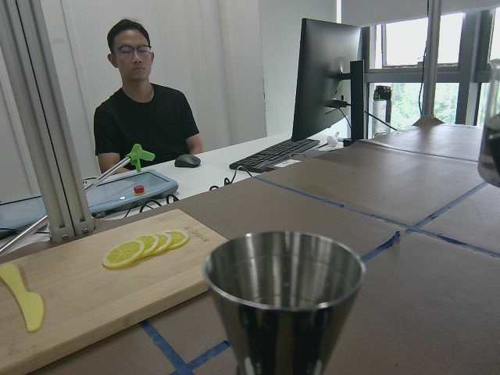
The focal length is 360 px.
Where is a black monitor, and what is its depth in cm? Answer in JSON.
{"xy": [330, 76], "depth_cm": 110.8}
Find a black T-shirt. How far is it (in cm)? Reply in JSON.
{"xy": [158, 124], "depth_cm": 170.5}
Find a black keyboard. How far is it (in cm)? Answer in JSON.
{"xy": [285, 148], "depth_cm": 145.1}
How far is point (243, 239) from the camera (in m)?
0.23
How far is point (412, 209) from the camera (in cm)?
62.3
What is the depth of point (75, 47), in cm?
225.3
